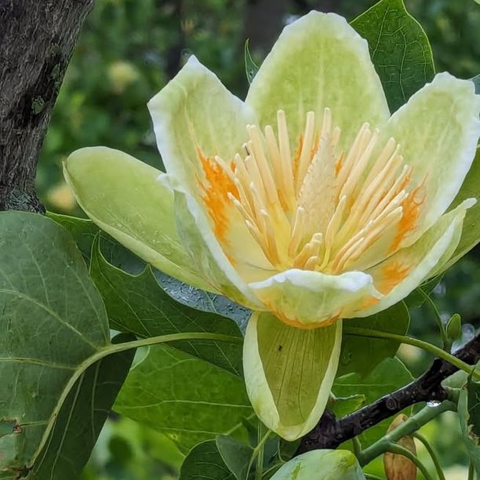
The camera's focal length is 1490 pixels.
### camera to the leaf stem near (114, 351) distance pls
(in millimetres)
Around 251 mm

